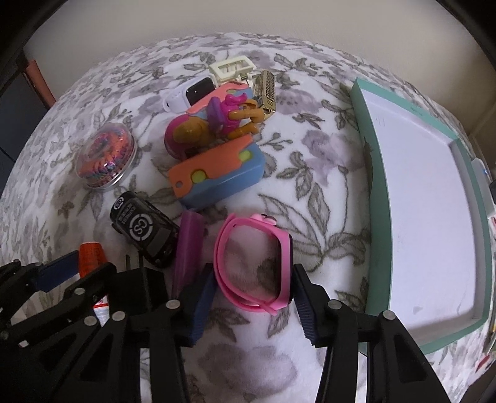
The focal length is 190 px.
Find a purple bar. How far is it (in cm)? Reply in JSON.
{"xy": [188, 245], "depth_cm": 11.3}
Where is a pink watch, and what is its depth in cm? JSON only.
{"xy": [254, 263], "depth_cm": 12.7}
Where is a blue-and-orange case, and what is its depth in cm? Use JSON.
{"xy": [217, 174], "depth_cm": 12.8}
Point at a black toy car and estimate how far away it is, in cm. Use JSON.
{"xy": [144, 229], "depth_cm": 10.7}
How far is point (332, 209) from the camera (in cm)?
14.0
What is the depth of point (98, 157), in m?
0.129
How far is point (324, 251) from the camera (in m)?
0.129
